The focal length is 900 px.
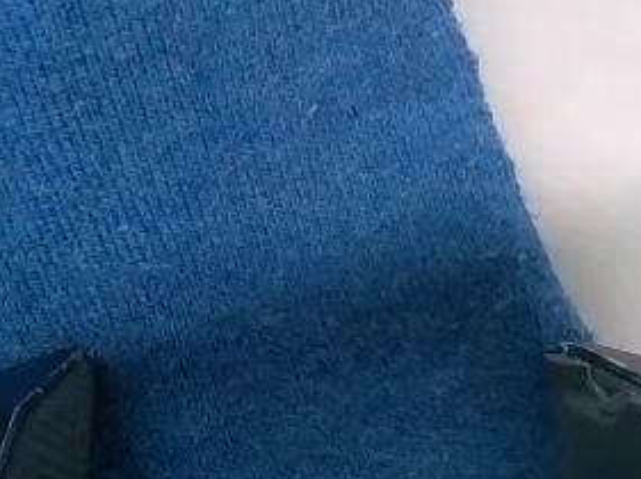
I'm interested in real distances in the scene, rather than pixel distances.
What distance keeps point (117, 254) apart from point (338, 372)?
2.7 cm

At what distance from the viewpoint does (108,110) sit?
0.096 meters

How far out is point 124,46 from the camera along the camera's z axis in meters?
0.097

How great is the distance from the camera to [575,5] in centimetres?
12.8

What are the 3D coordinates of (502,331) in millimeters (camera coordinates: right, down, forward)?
(20, 10, 101)

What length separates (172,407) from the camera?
9.3cm

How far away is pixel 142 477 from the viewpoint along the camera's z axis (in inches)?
3.61

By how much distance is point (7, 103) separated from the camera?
94 mm

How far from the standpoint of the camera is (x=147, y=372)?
9.3 cm

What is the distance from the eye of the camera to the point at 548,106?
11.8 centimetres

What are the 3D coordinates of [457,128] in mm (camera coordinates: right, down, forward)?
(15, -13, 105)

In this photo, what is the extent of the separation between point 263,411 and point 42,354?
0.078ft

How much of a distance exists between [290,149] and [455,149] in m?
0.019

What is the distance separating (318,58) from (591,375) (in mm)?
45

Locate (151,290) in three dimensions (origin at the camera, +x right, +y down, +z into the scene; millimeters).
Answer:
(-18, 5, 94)

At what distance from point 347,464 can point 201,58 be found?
4.7 cm

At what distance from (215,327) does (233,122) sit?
0.023 m

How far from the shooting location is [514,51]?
0.398 ft
